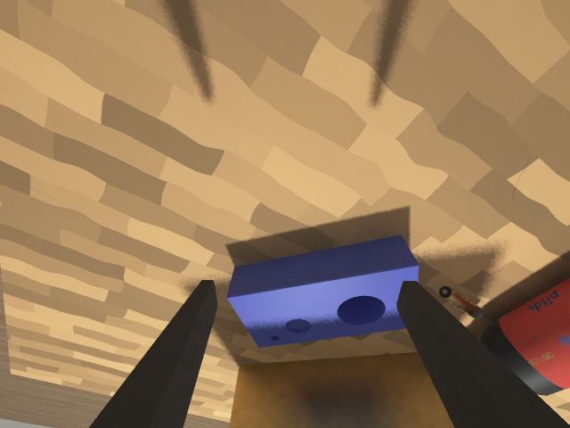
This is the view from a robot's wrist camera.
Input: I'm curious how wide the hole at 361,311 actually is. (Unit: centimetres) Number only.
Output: 3
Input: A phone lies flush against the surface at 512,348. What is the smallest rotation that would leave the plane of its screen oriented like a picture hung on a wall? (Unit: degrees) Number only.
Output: 10
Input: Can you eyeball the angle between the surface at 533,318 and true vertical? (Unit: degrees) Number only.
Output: 13
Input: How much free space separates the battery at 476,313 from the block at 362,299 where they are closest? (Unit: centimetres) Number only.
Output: 3
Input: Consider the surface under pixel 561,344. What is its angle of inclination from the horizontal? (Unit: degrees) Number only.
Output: 59
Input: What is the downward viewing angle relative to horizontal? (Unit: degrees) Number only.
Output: 56
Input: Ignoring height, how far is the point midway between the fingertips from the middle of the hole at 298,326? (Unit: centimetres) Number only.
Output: 9
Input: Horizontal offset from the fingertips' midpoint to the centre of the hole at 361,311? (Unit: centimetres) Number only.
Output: 8
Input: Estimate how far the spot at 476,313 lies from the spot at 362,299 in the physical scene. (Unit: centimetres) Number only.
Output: 10
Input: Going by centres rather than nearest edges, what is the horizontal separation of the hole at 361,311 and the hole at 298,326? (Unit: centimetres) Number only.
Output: 5
